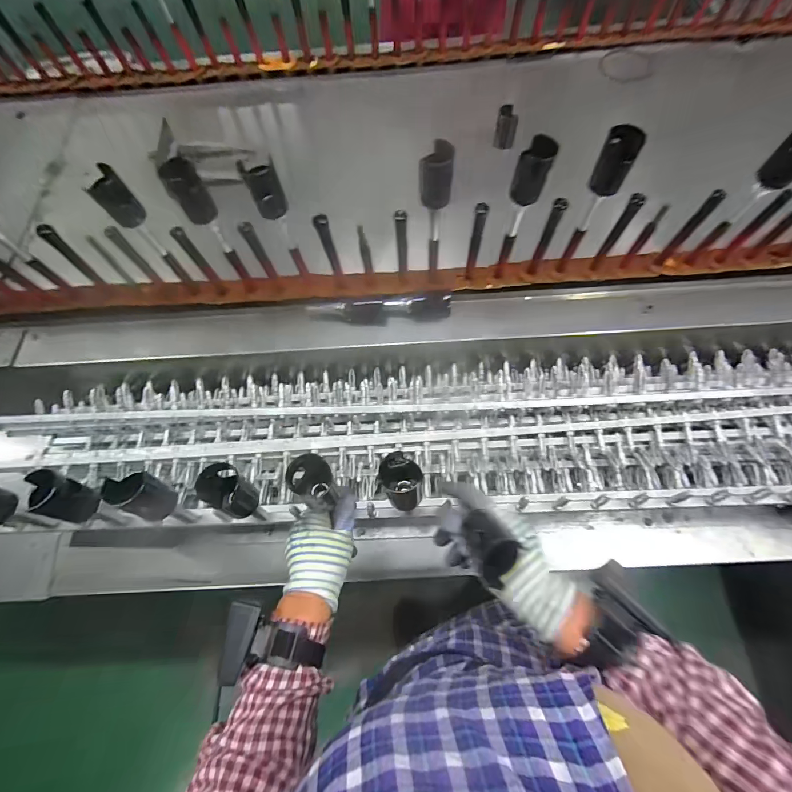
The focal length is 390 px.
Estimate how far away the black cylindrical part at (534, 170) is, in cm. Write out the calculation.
Edge pixels: (546, 134), (517, 205)
True size: about 9.4 cm
Apparent size = sqrt((546 - 517)^2 + (205 - 134)^2) = 77 px
Distance = focal length * true size / apparent size = 390 * 9.4 / 77 = 47.6 cm
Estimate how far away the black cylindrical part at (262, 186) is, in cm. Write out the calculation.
Edge pixels: (241, 160), (272, 220)
True size: about 8.6 cm
Apparent size = sqrt((272 - 241)^2 + (220 - 160)^2) = 68 px
Distance = focal length * true size / apparent size = 390 * 8.6 / 68 = 49.3 cm
